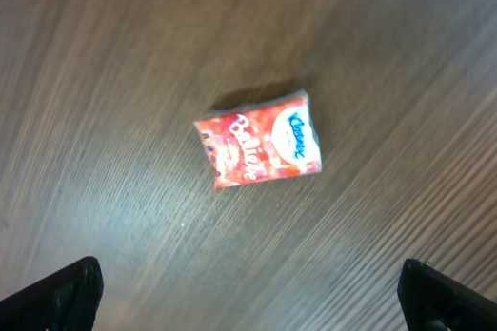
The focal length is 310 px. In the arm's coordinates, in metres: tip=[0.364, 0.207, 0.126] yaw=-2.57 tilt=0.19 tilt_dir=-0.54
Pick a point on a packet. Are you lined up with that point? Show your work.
Packet: pixel (260, 140)
Going straight down, the gripper lands at: (265, 172)
Offset right in the image ≈ -0.003 m
Offset up in the image ≈ 0.021 m
Image right, in the arm's axes = (cos(yaw), sin(yaw)) = (cos(-2.57), sin(-2.57)) = (-0.841, -0.541)
Image up, in the arm's axes = (-sin(yaw), cos(yaw)) = (0.541, -0.841)
Move = offset right × image right + offset up × image up = -0.003 × (-0.841, -0.541) + 0.021 × (0.541, -0.841) = (0.014, -0.016) m
Goal = tip + move = (0.364, 0.207) + (0.014, -0.016) = (0.378, 0.191) m
Length of the move = √(0.014² + (-0.016)²) = 0.021 m
Lined up (within 0.02 m)? 0.021 ≥ 0.02, so no
